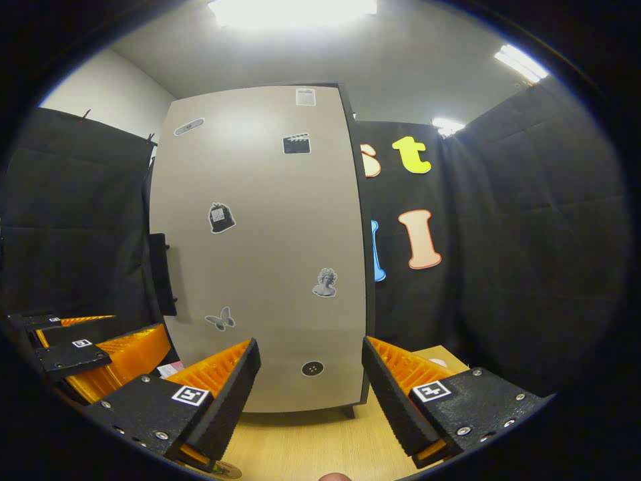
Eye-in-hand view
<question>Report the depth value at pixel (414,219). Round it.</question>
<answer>89 cm.</answer>
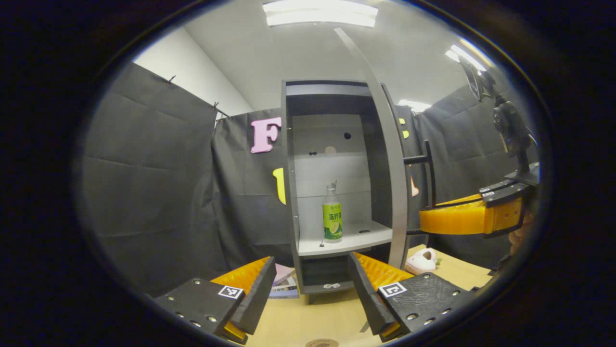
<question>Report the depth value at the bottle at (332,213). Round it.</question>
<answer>53 cm.</answer>
